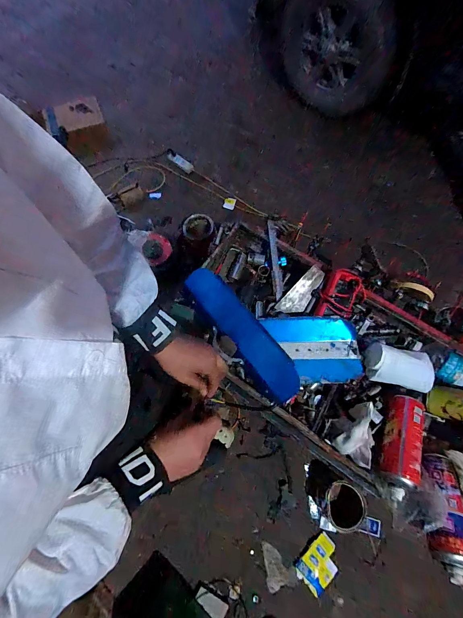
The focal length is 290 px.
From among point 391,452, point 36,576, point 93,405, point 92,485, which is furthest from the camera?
point 391,452

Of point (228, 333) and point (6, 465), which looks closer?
point (6, 465)

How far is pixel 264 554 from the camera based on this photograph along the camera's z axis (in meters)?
1.149

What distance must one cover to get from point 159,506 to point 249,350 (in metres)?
1.139

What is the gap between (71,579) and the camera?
1.000 ft

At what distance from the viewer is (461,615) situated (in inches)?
40.17

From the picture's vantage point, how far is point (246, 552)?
1.161 metres

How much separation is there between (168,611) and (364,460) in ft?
3.481

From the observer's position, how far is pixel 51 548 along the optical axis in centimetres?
30.1

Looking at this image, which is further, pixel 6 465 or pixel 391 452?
pixel 391 452

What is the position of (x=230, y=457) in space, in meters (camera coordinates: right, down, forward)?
(-0.004, 0.648, 1.281)

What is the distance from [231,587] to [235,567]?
5.9 cm

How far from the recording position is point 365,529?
114.4 centimetres

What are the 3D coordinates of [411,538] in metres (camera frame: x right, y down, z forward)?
(0.681, 0.868, 1.108)

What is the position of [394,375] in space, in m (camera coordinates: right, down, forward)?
(0.346, 0.140, 0.621)

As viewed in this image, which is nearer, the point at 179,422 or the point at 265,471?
the point at 179,422

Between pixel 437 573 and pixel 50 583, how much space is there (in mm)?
1430

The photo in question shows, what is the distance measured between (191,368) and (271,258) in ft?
1.362

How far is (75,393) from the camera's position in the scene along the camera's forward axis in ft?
0.731

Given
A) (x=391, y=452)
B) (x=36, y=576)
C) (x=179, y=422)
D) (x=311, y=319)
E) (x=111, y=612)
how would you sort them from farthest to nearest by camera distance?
(x=111, y=612) > (x=311, y=319) > (x=391, y=452) > (x=179, y=422) > (x=36, y=576)

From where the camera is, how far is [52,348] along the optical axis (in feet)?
0.692

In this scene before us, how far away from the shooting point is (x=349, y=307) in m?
0.661

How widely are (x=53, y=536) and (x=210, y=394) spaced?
0.820ft
